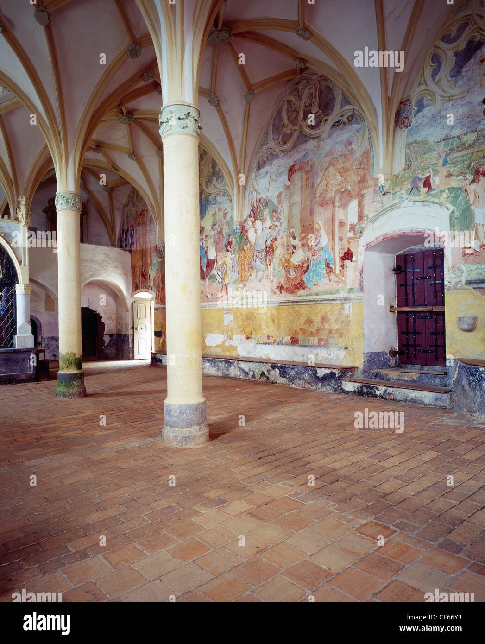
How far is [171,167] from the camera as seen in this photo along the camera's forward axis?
17.4 ft

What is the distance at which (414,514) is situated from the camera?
319 centimetres

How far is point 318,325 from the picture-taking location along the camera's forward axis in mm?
9875

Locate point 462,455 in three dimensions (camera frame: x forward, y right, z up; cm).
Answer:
(457, 247, -150)

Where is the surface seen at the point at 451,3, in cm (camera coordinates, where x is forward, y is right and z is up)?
(729, 373, 569)

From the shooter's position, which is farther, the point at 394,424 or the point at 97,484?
the point at 394,424

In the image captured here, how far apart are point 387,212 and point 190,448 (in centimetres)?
631

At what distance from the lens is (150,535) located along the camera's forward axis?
2938mm

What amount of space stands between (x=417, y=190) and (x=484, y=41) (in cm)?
252

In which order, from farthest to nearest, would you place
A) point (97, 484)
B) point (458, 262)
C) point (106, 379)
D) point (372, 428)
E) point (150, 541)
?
point (106, 379)
point (458, 262)
point (372, 428)
point (97, 484)
point (150, 541)

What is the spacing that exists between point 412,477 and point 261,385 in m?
6.50

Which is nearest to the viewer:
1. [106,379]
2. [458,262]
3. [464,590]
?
[464,590]

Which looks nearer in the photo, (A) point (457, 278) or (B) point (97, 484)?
(B) point (97, 484)

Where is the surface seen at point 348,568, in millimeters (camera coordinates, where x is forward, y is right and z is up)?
(2492, 645, -1507)

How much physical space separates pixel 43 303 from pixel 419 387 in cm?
1714

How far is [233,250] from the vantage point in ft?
42.1

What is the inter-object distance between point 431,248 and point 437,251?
18 cm

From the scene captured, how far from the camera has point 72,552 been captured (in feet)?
9.07

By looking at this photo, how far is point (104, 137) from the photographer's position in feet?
45.8

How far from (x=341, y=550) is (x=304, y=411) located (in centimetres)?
437

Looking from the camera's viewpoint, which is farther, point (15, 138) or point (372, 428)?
point (15, 138)

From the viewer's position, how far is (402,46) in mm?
7871

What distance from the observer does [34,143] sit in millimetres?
13602
